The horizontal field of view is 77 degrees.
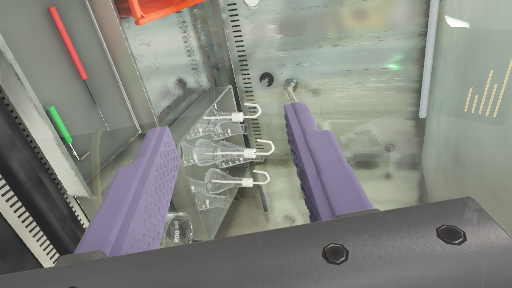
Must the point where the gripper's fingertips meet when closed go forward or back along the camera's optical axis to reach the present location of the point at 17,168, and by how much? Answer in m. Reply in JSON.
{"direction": "forward", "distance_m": 0.179}

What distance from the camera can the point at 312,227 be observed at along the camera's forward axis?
6.5 cm

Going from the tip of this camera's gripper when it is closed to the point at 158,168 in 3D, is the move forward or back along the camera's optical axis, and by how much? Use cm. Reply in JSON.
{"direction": "back", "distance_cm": 2.9}

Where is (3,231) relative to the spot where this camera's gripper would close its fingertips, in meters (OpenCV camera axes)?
(-0.298, 0.112, 0.246)

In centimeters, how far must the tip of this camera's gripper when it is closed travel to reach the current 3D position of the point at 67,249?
34.7

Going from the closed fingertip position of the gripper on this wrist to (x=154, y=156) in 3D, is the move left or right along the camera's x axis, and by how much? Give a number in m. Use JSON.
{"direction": "left", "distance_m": 0.027}

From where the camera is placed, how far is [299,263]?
0.190ft

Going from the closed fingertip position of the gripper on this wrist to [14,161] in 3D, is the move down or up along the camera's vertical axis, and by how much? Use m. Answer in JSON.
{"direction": "down", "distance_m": 0.023}

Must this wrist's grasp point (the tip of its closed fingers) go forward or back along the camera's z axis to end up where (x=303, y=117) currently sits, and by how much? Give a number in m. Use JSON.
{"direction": "back", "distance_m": 0.022}

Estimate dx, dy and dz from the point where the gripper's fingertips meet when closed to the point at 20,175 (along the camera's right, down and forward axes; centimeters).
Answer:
(-23.1, 3.7, 18.2)

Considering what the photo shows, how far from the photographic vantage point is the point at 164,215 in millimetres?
121

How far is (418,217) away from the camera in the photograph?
0.204 feet

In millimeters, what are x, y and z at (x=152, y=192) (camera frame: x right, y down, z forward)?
(-36, 17, 113)

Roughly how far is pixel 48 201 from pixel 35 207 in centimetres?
1.3

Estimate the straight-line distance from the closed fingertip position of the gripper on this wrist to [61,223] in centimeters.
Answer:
32.7

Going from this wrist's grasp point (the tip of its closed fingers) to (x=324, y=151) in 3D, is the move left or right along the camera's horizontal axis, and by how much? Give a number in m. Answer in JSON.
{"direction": "right", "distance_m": 0.035}

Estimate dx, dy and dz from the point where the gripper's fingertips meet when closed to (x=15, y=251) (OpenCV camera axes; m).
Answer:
(-0.293, 0.141, 0.259)

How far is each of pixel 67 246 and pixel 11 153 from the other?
0.132 metres

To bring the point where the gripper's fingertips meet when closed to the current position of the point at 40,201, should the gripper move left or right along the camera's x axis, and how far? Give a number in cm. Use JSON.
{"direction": "left", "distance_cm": 22.4}
